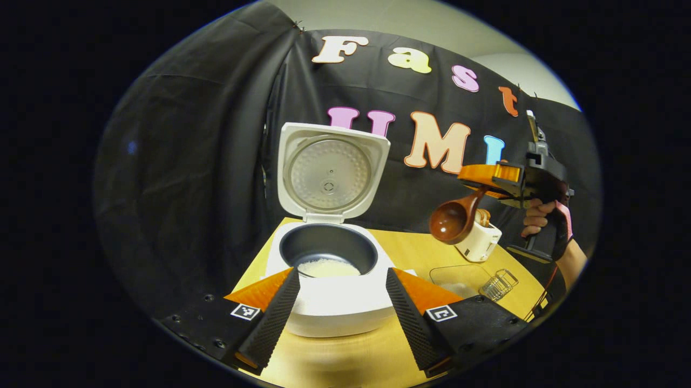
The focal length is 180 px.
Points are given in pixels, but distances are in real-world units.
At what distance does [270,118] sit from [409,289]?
0.829 m

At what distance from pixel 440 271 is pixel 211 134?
0.940 meters

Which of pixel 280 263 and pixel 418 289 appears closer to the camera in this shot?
pixel 418 289

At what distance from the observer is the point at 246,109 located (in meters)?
0.530

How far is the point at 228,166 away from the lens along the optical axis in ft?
1.810

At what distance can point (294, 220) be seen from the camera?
2.254ft

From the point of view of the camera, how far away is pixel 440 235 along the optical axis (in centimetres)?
28.0

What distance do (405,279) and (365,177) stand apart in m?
0.291

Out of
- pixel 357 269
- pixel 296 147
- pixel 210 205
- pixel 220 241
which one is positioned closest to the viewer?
pixel 296 147

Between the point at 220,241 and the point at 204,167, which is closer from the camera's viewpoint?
the point at 204,167

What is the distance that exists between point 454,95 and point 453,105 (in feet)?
0.246

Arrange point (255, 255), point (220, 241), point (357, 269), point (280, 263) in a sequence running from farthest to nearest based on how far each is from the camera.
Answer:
point (255, 255), point (220, 241), point (357, 269), point (280, 263)

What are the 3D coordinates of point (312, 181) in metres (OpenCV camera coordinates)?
(-0.075, -0.039, 0.367)

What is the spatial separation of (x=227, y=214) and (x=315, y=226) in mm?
486

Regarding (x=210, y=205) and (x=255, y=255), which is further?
(x=255, y=255)

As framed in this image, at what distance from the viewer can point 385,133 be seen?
2.242ft

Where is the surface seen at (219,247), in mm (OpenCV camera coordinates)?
(-553, 247, 571)

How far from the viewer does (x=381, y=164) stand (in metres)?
0.362

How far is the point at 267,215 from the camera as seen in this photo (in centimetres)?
78.8

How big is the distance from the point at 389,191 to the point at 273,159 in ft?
1.814

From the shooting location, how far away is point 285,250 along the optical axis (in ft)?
1.048

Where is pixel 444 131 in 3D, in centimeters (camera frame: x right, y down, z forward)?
(43.8, -33.7, 63.5)

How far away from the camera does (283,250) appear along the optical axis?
0.306m
